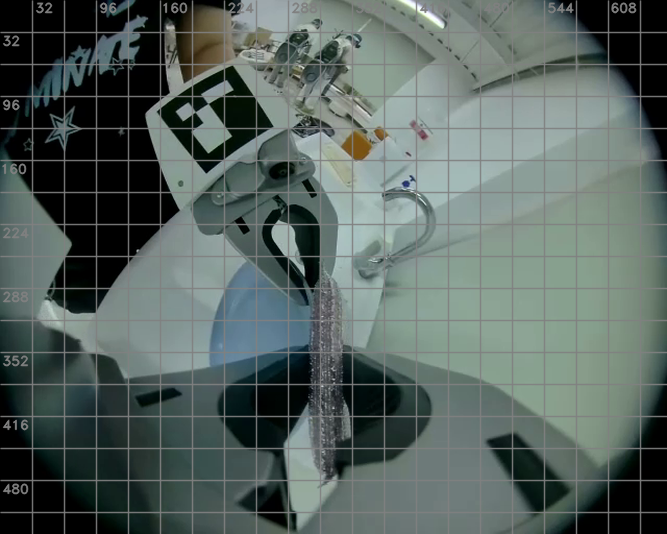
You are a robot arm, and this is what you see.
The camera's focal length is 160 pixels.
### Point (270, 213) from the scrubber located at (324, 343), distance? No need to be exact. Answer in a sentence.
The actual distance between point (270, 213) and the scrubber located at (324, 343) is close to 11 cm.

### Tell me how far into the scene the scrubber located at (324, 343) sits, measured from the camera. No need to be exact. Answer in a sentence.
Relative to the camera, the scrubber located at (324, 343) sits at a depth of 10 cm.

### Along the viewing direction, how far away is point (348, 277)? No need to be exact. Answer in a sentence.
Judging by eye, point (348, 277) is 46 cm from the camera.

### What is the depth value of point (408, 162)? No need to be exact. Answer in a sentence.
Measured from the camera, point (408, 162) is 115 cm away.

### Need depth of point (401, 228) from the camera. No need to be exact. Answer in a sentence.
Looking through the camera, point (401, 228) is about 60 cm away.

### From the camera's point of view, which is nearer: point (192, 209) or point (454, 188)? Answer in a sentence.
From the camera's viewpoint, the closer of point (192, 209) and point (454, 188) is point (192, 209).

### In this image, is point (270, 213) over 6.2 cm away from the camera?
yes

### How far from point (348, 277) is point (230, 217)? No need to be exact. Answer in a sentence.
distance from point (230, 217) to point (348, 277) is roughly 38 cm

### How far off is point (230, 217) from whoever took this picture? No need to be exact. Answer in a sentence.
The photo places point (230, 217) at a depth of 11 cm.

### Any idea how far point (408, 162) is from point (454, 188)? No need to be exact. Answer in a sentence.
The estimated distance from point (454, 188) to point (408, 162) is 100 cm.

